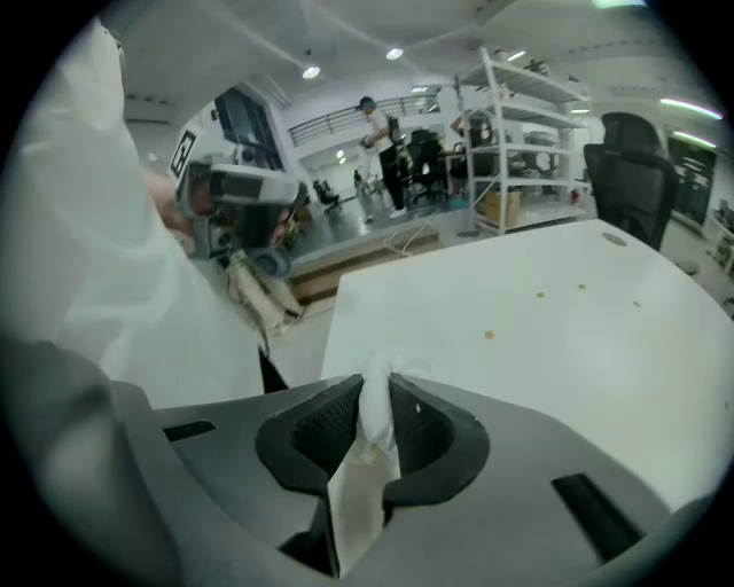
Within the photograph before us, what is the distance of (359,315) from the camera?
0.19 metres

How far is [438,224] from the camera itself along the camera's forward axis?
2131 mm

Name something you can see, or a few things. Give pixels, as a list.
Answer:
- white table (551, 334)
- crumpled white tissue (373, 428)

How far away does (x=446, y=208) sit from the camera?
2.23 metres

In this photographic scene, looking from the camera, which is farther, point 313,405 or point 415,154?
point 415,154

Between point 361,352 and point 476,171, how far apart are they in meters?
2.67

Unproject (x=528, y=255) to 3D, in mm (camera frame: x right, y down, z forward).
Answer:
(211, -52, 192)

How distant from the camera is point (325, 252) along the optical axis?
7.215 feet

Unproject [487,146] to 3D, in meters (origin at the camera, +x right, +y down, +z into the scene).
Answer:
(1.192, -1.553, 1.315)

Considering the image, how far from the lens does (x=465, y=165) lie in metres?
2.24

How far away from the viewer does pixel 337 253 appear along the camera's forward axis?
209.7cm

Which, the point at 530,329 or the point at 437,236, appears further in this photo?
the point at 437,236

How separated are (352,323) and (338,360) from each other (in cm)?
4.5

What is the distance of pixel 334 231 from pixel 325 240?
0.35 meters

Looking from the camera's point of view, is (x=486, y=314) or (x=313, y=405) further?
(x=486, y=314)

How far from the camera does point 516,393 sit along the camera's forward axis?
0.09m

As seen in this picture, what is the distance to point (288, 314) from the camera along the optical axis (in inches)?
59.29

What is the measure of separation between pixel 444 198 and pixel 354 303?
123.80 inches
